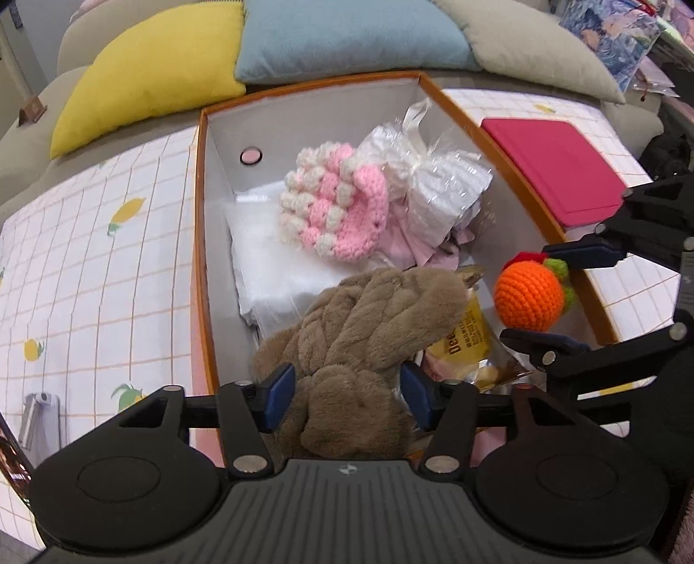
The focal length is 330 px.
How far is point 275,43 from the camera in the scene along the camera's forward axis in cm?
40.3

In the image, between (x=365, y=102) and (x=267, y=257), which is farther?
(x=365, y=102)

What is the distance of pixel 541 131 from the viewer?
0.22 metres

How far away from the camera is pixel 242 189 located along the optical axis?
0.33 m

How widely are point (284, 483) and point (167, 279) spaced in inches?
11.62

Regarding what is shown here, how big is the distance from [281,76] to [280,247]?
0.36m

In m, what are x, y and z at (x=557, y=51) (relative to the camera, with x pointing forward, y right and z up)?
(0.428, 0.423, 0.469)

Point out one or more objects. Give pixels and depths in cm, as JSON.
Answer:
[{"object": "ball", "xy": [527, 296], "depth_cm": 14.7}, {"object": "brown braided plush", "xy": [372, 322], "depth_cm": 14.6}, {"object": "orange-rimmed box", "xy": [201, 243], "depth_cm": 17.4}, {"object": "yellow packet", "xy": [469, 331], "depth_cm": 20.3}, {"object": "white cellophane bag", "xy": [438, 182], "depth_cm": 21.4}]

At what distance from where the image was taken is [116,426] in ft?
0.20

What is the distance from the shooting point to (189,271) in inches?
11.68

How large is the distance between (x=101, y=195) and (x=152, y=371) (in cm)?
29.9

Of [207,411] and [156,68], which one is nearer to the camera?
[207,411]

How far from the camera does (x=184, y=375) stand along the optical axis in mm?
246

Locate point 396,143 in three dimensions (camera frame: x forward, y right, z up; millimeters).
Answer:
(230, 37, 105)

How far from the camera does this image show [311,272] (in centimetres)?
23.8

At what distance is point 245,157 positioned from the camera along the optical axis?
0.988 ft

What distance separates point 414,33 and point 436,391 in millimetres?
564

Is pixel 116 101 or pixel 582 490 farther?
pixel 116 101
